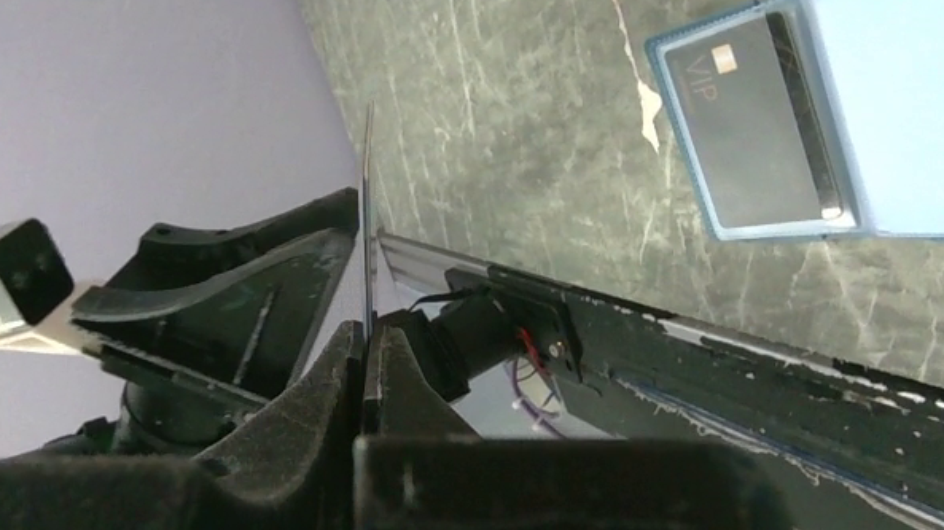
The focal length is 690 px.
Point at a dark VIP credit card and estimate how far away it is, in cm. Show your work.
Position in the image: (753, 124)
Edge pixels: (722, 30), (783, 221)
Apparent size = √((783 - 722)² + (221 - 30)²) = 201 px
Real size ≈ 8.5 cm
Depth = focal length × real size / apparent size = 690 × 8.5 / 201 = 29.2 cm
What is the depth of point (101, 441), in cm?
36.7
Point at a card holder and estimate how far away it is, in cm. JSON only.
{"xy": [917, 23], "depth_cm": 21.9}
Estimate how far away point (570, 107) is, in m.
0.416
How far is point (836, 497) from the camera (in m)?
0.346
